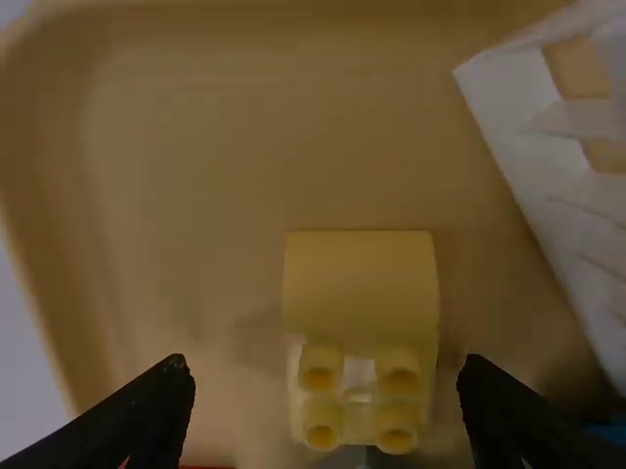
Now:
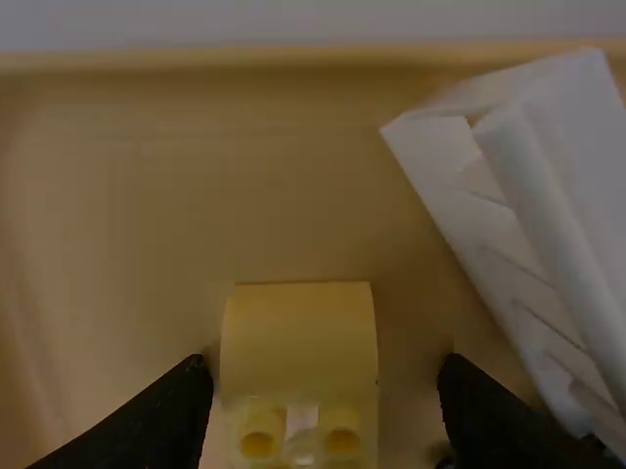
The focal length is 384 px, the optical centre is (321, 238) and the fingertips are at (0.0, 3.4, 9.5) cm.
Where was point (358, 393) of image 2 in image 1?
[416, 338]
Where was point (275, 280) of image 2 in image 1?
[330, 227]
